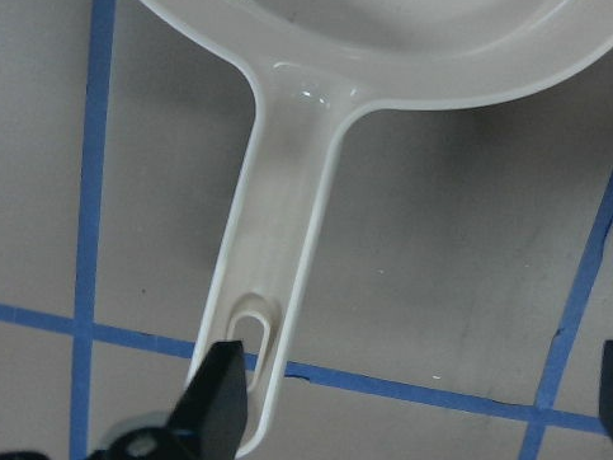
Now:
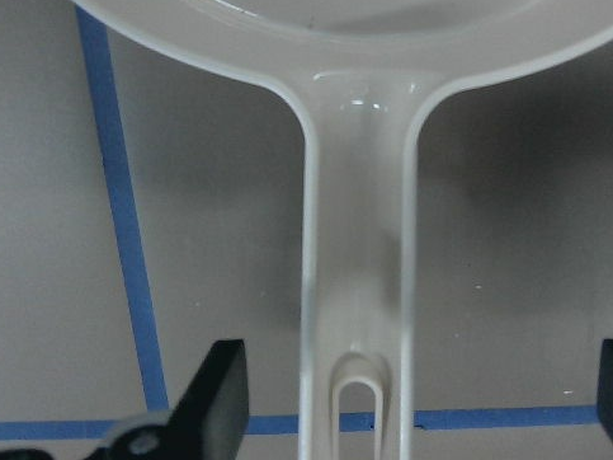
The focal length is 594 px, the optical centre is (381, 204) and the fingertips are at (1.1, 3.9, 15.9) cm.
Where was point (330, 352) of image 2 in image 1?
[236, 288]
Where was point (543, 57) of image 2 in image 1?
[462, 99]
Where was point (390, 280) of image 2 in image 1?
[297, 245]
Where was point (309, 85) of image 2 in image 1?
[269, 70]
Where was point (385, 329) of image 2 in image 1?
[284, 282]
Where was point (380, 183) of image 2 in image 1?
[306, 165]
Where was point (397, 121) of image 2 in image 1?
[333, 118]
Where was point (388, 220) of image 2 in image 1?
[306, 197]
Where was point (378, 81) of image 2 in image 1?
[327, 82]
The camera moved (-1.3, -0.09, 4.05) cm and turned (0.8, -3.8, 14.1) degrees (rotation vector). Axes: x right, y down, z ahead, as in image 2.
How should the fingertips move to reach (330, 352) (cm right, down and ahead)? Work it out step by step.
Match in image 1: (236, 288)
Lens distortion: small
With the camera's turn undone = (236, 288) rotated by (-0.8, 3.8, -14.1) degrees = (302, 323)
Disparity in y = 323 - 352 = -29 px
Pixels from centre = 323 - 204 = 119 px
Depth = (focal length * move down - pixels from centre * move ahead) / disparity = (594 * (-0.09) - 119 * 4.05) / (-29) = (-53.46 - 481.95) / (-29) = -535.41 / (-29) = 18.5 cm
Right of the camera = (x - centre x) * depth / focal length = (330 - 381) * 18.5 / 594 = -1.6 cm
Down from the camera = (y - centre y) * depth / focal length = (352 - 204) * 18.5 / 594 = 4.6 cm
From the fingertips = (right, down, depth) - fingertips = (-1.6, 4.6, 18.5) - (1.1, 3.9, 15.9) = (-2.7, 0.7, 2.6) cm
If I closed now, would that point be between the fingertips? no
